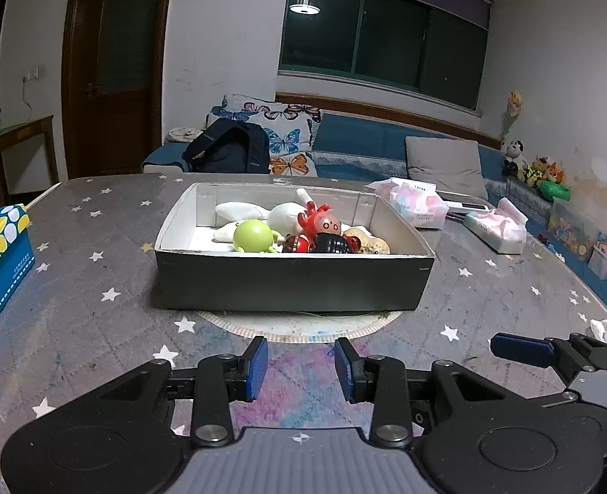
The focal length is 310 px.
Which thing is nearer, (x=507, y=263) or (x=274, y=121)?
(x=507, y=263)

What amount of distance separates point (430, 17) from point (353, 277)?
316.5cm

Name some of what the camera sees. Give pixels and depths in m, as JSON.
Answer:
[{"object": "round pale mat", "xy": [300, 323], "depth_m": 0.302}, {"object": "table", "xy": [92, 309], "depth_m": 0.274}]

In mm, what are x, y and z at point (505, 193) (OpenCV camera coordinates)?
(1625, -459, 2091)

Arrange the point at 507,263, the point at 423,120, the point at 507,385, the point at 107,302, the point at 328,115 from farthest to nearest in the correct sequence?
the point at 423,120, the point at 328,115, the point at 507,263, the point at 107,302, the point at 507,385

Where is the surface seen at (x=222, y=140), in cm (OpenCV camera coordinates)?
(-37.3, -49.8, 135.0)

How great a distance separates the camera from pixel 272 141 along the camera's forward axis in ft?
5.447

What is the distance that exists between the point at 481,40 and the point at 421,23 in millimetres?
702

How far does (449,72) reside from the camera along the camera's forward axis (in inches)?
97.39

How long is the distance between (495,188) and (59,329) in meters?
2.619

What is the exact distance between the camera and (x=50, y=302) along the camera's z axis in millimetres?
267

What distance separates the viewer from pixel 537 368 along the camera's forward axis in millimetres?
261

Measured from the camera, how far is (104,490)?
3.3cm

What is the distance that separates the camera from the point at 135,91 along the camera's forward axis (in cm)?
187.5

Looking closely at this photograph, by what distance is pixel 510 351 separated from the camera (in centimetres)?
18.1

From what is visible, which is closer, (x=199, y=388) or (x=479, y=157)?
(x=199, y=388)

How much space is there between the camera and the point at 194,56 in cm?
169.6

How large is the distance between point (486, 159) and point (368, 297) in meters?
2.412
